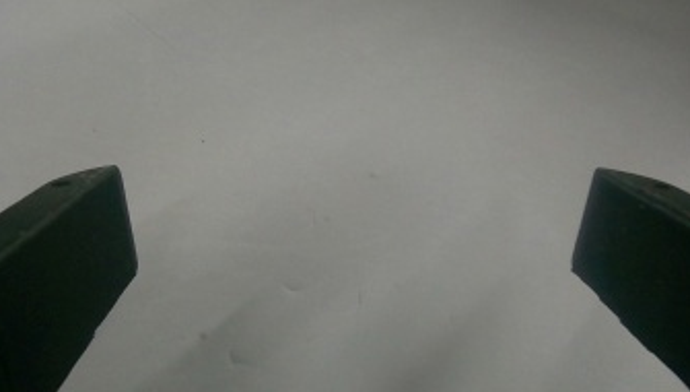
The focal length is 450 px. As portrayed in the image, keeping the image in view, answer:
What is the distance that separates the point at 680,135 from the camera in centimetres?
18.5

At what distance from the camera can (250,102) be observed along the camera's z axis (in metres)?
0.164

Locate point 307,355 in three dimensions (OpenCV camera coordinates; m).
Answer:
(-0.010, 0.042, 0.115)

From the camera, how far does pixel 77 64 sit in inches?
6.41

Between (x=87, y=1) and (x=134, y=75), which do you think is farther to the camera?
(x=87, y=1)

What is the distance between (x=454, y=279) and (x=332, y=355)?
0.043 meters

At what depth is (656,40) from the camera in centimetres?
22.4

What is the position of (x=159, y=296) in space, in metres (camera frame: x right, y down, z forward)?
(-0.050, 0.027, 0.118)

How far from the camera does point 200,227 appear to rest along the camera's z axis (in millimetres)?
132

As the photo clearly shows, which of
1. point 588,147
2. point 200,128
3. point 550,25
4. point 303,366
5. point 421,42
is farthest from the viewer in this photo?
point 550,25

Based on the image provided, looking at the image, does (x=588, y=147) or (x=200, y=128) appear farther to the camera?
(x=588, y=147)

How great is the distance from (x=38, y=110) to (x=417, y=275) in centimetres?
13.7

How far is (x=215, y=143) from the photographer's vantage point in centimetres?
15.1

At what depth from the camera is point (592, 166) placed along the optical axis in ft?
0.552

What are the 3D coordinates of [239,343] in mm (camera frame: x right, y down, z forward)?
(-27, 38, 114)

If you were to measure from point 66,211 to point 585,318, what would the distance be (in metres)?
0.135

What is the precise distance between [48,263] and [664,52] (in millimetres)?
262

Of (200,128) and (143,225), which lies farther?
(200,128)

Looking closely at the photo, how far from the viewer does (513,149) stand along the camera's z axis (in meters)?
0.168

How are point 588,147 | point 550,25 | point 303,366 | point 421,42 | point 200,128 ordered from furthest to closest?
point 550,25 > point 421,42 > point 588,147 > point 200,128 > point 303,366

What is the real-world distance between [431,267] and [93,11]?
6.62 inches

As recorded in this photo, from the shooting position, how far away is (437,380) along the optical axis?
0.380 ft

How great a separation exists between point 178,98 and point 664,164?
0.185 meters
